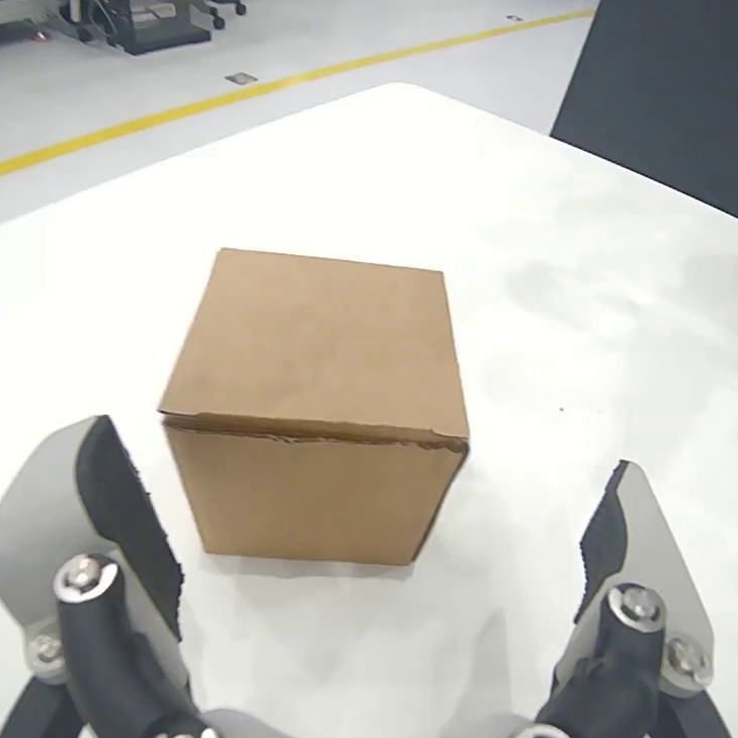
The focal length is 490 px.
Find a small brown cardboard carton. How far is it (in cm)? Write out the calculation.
Pixel: (314, 405)
Opposite edges: (163, 397), (466, 417)
Size in pixels = √((466 − 163)² + (417 − 397)²) = 304 px
True size ≈ 8.1 cm
Distance = focal length × true size / size in pixels = 490 × 8.1 / 304 = 13.1 cm
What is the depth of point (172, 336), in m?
0.26
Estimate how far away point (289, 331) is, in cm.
14.6
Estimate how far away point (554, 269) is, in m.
0.33
